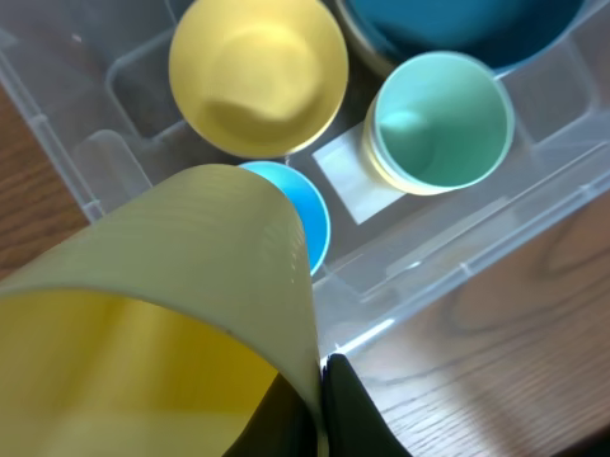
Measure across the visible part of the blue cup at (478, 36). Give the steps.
Real size ~ 12.3 cm
Edges: (361, 36), (559, 36)
Size in pixels = 559 - 361 = 198 px
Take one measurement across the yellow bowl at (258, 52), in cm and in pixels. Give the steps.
Real size ~ 11.8 cm
Edges: (170, 79), (347, 79)
Size in pixels = 347 - 170 = 177 px
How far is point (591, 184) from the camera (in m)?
0.221
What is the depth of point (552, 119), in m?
0.357
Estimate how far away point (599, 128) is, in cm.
35.9
